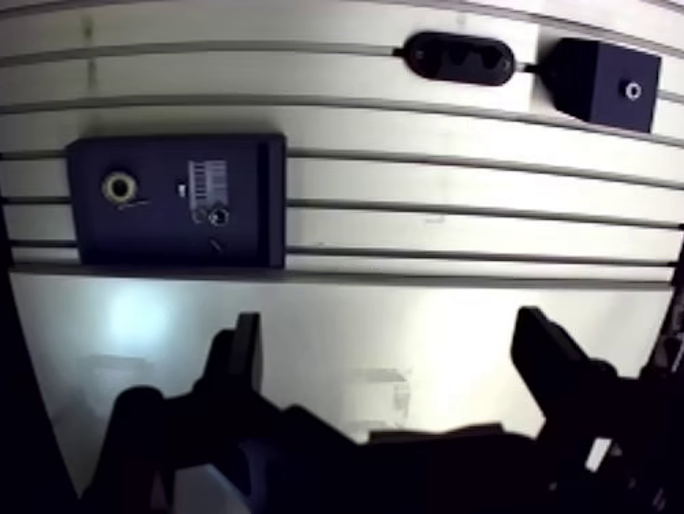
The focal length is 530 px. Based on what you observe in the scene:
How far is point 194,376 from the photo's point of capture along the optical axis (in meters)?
0.572

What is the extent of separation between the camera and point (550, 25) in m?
0.451

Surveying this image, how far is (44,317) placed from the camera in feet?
1.721

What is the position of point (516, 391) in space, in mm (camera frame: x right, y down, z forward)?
(223, 168, 623)

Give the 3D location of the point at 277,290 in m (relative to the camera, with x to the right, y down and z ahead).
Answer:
(-0.065, 0.034, 0.532)

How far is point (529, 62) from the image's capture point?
1.508ft

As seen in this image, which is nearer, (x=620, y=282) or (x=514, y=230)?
(x=514, y=230)

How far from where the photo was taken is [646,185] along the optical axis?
1.717ft

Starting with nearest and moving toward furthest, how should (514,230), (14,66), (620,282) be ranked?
(14,66) → (514,230) → (620,282)

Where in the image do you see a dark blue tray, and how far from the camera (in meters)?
(161, 235), 0.500 meters

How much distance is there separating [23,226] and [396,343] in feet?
1.418

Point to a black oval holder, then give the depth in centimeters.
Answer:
(460, 58), 44.2 centimeters

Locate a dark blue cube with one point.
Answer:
(595, 77)

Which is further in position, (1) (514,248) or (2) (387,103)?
(1) (514,248)

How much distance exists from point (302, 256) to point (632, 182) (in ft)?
1.244

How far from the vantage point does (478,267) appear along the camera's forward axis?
21.68 inches

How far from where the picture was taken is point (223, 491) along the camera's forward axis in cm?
66.9

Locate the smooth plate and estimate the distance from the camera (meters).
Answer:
(404,315), 0.559 meters

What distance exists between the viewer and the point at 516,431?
2.143ft

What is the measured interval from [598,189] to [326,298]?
319mm

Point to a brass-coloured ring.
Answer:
(118, 186)

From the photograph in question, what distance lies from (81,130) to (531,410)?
0.629 m
